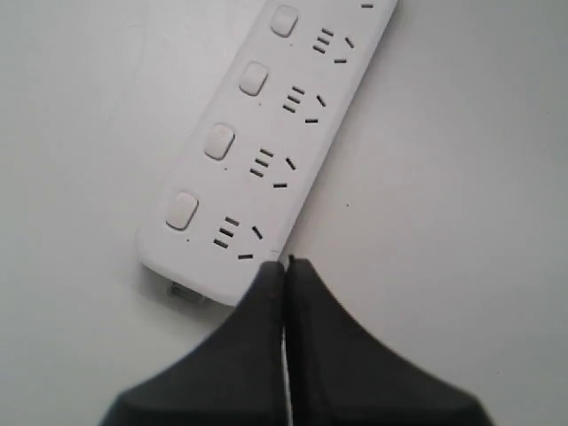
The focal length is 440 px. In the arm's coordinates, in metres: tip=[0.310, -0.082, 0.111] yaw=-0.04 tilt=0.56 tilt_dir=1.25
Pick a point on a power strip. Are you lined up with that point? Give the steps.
Power strip: at (240, 182)
Spot straight below the gripper: (245, 290)
Gap right in the picture ≈ -0.006 m
Gap up in the picture ≈ 0.057 m
Picture right, in the arm's axes = (cos(yaw), sin(yaw)) = (cos(-0.04), sin(-0.04)) = (0.999, -0.040)
Picture up, in the arm's axes = (-sin(yaw), cos(yaw)) = (0.040, 0.999)
Move = gap right × picture right + gap up × picture up = -0.006 × (0.999, -0.040) + 0.057 × (0.040, 0.999) = (-0.004, 0.057) m
Goal = tip + move = (0.310, -0.082) + (-0.004, 0.057) = (0.306, -0.025) m
Distance to move = √((-0.004)² + 0.057²) = 0.057 m
Lined up (within 0.02 m)? 0.057 ≥ 0.02, so no
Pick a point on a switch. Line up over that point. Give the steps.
Switch: at (253, 79)
Spot straight below the gripper: (245, 290)
Gap right in the picture ≈ 0.000 m
Gap up in the picture ≈ 0.116 m
Picture right, in the arm's axes = (cos(yaw), sin(yaw)) = (cos(-0.04), sin(-0.04)) = (0.999, -0.040)
Picture up, in the arm's axes = (-sin(yaw), cos(yaw)) = (0.040, 0.999)
Move = gap right × picture right + gap up × picture up = 0.000 × (0.999, -0.040) + 0.116 × (0.040, 0.999) = (0.005, 0.116) m
Goal = tip + move = (0.310, -0.082) + (0.005, 0.116) = (0.315, 0.034) m
Distance to move = √(0.005² + 0.116²) = 0.116 m
Already lined up (within 0.02 m)? 0.116 ≥ 0.02, so no
